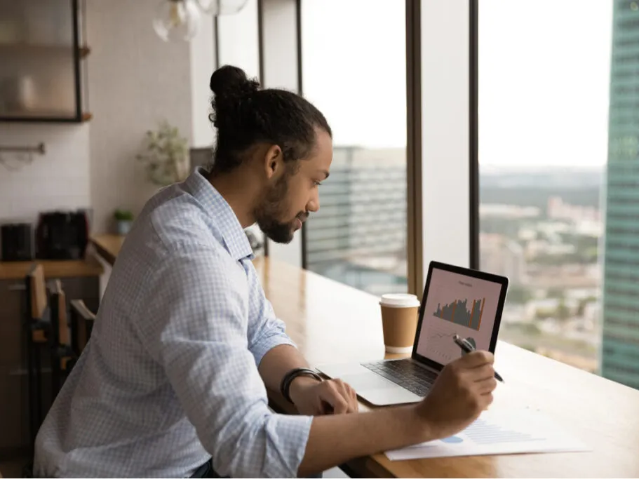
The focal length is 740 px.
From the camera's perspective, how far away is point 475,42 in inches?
98.5

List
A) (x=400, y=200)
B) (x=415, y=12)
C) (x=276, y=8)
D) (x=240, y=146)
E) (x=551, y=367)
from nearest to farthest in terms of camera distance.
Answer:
1. (x=240, y=146)
2. (x=551, y=367)
3. (x=415, y=12)
4. (x=400, y=200)
5. (x=276, y=8)

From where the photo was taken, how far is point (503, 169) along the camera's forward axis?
2.56 meters

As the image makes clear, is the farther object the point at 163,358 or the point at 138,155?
the point at 138,155

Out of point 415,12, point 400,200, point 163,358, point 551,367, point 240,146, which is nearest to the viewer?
point 163,358

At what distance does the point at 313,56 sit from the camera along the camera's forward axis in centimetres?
418

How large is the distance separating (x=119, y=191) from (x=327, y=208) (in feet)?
4.82

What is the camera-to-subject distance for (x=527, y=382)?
5.08 ft

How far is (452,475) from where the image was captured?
3.42ft

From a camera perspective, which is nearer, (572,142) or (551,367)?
(551,367)

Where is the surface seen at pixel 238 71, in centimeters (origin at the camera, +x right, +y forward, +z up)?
(-16, 146, 33)

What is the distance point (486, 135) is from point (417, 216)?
15.5 inches

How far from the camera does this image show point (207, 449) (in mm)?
1045

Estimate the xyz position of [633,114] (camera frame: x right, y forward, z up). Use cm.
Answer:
(108, 257, 43)

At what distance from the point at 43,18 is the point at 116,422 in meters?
3.45

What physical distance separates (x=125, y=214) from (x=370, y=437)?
12.3 ft

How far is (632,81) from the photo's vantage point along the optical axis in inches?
99.6

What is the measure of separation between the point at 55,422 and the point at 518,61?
2030 mm

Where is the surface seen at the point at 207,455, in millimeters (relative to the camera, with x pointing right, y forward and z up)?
(-205, 1351, -394)

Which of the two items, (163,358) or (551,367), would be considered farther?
(551,367)

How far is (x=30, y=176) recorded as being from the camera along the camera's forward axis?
14.4ft

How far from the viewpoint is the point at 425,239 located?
2426 mm

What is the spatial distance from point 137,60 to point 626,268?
329 cm
